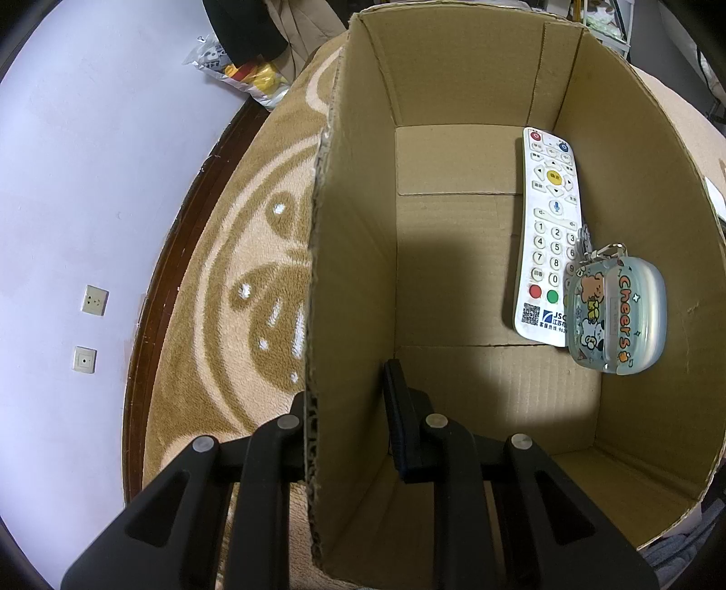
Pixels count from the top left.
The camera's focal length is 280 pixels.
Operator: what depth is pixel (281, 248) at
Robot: 21.6 cm
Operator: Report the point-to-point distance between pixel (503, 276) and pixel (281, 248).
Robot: 16.4 cm
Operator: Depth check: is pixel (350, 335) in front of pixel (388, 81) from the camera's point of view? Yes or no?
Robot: Yes
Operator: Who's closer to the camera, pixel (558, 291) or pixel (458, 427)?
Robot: Pixel (458, 427)
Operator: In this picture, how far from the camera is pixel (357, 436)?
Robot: 8.8 cm
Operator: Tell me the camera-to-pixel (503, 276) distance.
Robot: 15.0 cm
